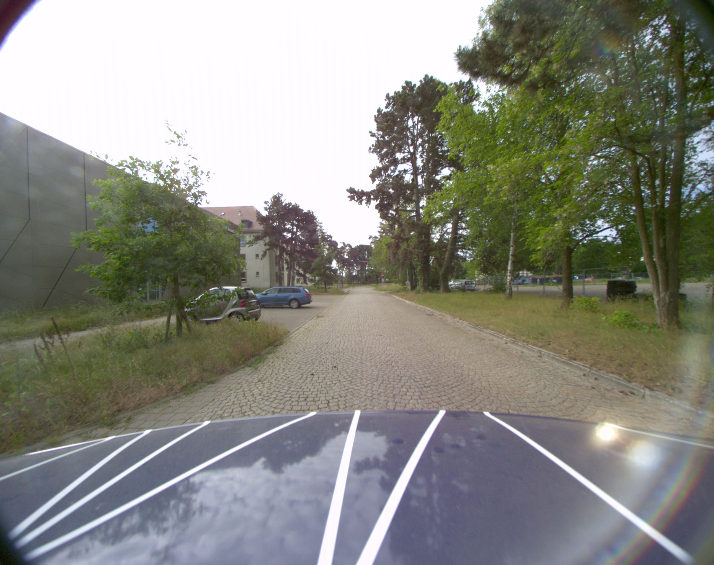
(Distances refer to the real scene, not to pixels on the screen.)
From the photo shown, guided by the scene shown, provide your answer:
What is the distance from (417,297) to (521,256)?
24.6 feet

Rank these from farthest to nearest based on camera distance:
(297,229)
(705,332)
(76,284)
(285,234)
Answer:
(285,234), (297,229), (76,284), (705,332)

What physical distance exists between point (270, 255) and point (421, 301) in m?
38.8

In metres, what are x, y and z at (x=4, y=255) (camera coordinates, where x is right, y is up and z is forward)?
(-17.25, 1.45, 12.23)

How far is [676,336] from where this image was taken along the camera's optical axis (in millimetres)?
5412

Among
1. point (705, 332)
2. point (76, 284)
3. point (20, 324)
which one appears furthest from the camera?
point (76, 284)

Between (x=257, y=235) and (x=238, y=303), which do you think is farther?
(x=257, y=235)

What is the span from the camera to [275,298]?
16578mm

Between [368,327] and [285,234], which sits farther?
[285,234]

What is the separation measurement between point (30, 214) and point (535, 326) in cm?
2377

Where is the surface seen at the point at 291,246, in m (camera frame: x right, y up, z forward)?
(-13.72, 7.89, 51.23)

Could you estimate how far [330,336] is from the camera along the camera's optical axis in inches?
320

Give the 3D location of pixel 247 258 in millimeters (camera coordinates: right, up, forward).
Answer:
(-21461, 5255, 48496)

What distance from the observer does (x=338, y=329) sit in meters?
9.36

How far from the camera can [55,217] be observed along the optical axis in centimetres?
1429

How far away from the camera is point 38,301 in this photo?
13.4 m

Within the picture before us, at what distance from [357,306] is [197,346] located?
12714 mm

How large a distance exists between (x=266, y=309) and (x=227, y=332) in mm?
9039

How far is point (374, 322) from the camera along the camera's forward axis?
1051 cm

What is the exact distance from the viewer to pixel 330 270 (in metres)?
38.8

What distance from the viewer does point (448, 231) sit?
2860 cm

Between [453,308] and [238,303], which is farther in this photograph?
[453,308]

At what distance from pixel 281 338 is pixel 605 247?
10790 mm
